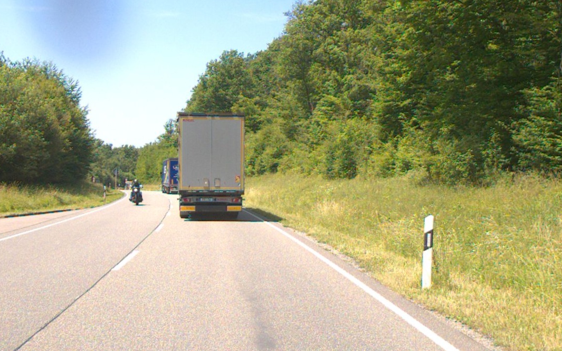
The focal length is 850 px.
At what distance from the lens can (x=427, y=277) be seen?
12.5 metres

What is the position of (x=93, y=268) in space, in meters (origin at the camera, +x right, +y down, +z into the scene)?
(-3.31, 1.57, 14.84)

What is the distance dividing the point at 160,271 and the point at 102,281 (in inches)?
69.9

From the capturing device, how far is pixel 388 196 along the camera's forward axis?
34.6 meters

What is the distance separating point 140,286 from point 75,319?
2902 millimetres

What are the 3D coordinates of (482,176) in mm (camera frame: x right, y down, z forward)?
(7575, 29, 32621)

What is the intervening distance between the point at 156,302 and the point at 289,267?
16.6 feet

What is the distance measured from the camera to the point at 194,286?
1236 cm

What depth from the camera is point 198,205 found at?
32.7m

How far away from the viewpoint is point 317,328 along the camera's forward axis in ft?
29.9

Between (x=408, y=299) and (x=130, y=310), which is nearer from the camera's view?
(x=130, y=310)

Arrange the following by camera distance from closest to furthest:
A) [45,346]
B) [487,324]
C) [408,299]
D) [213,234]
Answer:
1. [45,346]
2. [487,324]
3. [408,299]
4. [213,234]

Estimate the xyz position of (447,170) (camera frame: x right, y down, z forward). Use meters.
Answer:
(6.69, -0.18, 34.86)

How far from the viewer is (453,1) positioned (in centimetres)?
3588

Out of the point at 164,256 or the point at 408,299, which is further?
the point at 164,256

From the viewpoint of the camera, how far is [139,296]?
11379mm

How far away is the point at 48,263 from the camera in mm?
15752

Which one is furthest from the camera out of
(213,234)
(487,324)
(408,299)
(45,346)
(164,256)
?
(213,234)

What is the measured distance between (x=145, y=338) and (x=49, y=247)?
38.7 feet

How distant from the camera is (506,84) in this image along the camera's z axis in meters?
35.5

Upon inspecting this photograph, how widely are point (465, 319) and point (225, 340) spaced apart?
3065 mm

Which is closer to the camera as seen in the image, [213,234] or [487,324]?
[487,324]

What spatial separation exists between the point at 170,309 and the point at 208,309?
46cm
